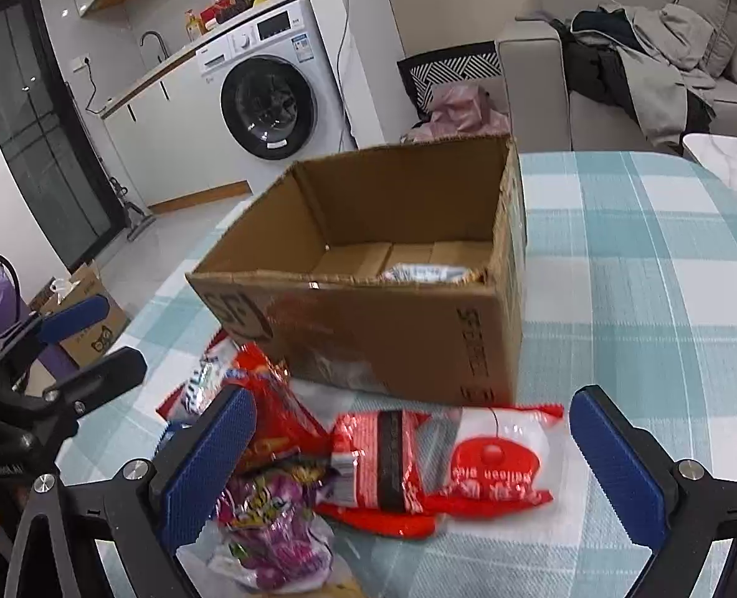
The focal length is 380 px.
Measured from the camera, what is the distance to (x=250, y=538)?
141mm

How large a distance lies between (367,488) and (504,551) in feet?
0.227

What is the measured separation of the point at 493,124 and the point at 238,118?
106.3 cm

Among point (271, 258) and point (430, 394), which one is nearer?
point (430, 394)

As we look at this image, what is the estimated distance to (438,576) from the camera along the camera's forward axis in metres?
0.137

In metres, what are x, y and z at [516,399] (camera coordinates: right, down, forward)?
(0.079, 0.055, 0.191)

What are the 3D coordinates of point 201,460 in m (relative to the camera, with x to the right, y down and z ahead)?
(-0.040, 0.038, 0.079)

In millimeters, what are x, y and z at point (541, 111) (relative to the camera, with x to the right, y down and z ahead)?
(474, -526, 898)

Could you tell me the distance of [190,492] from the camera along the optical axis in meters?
0.072

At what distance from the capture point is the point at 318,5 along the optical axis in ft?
3.570

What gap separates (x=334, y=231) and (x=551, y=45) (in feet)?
2.847

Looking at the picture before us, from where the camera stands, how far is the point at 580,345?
19.9 centimetres

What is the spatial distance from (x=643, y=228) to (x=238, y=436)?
1.022ft

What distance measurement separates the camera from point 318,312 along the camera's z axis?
0.177 metres

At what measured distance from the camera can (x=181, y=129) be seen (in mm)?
1647

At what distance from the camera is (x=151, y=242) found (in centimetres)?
191.1

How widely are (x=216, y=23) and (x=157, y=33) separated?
2.767ft

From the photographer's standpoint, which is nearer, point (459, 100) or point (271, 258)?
point (271, 258)

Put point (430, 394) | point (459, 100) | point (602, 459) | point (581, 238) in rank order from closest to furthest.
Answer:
point (602, 459) → point (430, 394) → point (581, 238) → point (459, 100)

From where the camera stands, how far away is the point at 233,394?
0.102 metres

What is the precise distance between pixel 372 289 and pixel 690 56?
122.4cm

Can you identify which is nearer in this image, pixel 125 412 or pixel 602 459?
pixel 602 459

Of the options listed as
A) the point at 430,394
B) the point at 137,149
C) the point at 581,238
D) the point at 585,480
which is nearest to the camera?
the point at 585,480
